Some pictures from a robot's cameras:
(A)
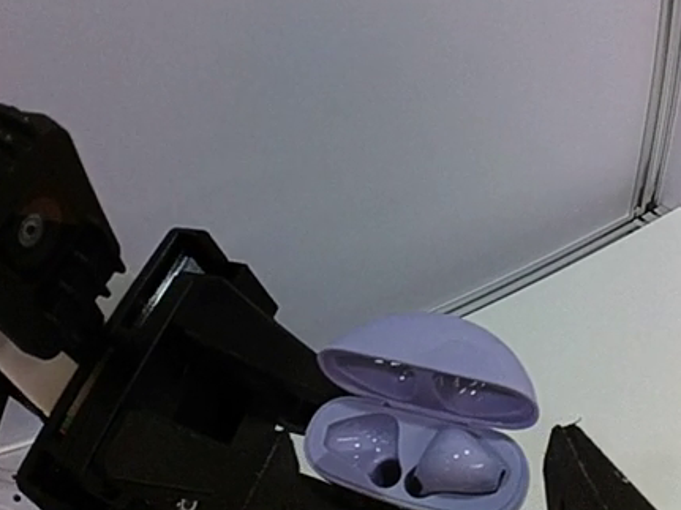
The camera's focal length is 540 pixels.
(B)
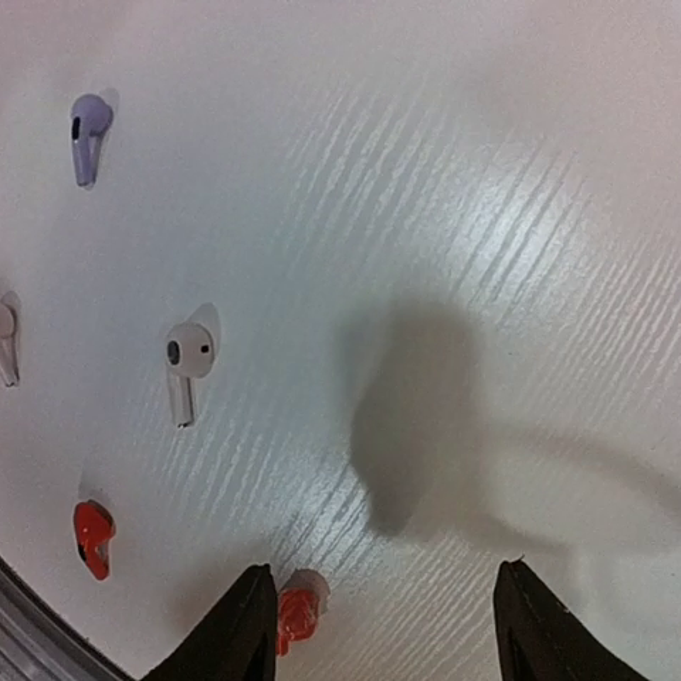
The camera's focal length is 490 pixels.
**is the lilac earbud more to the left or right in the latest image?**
Left

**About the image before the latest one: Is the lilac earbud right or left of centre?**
Right

